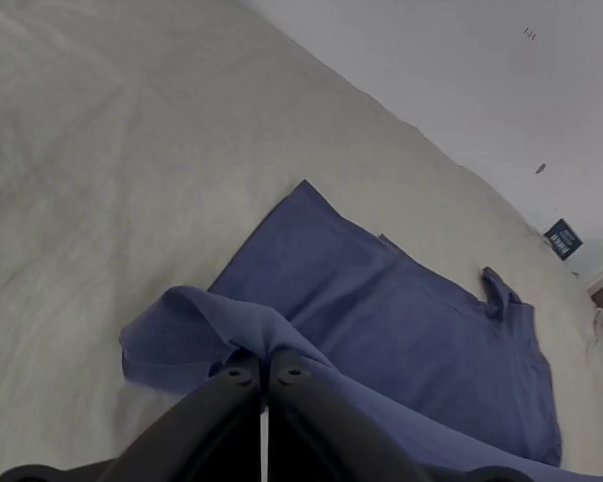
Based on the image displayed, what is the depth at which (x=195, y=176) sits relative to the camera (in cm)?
33.7

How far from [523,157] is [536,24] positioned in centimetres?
42.2

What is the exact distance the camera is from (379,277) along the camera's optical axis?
1.297ft

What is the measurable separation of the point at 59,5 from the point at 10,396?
57.5 cm

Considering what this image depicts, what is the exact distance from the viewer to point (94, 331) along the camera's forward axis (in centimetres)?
20.3

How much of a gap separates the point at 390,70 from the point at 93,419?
1050mm

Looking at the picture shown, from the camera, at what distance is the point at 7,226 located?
0.644ft

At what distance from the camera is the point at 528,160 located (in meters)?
0.951

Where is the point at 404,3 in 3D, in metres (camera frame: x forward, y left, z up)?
(0.786, -0.312, 0.658)

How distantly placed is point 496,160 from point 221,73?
2.995 ft

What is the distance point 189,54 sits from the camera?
18.76 inches

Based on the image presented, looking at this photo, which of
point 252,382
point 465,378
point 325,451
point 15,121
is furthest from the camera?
point 465,378

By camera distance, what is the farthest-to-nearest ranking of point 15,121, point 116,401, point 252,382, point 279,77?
1. point 279,77
2. point 15,121
3. point 116,401
4. point 252,382

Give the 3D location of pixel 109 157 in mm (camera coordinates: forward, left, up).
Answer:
(286, 185, 78)

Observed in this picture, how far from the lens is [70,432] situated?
0.521 ft

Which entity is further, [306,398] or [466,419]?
[466,419]

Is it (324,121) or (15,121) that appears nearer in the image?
(15,121)

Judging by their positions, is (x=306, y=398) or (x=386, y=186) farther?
(x=386, y=186)

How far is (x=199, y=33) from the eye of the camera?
1.791 feet

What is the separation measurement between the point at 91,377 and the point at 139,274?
0.090m

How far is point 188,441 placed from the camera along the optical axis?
0.064 m

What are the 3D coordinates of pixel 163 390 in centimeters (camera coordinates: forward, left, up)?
(20.6, 9.0, -10.3)

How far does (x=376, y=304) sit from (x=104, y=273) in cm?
27.2
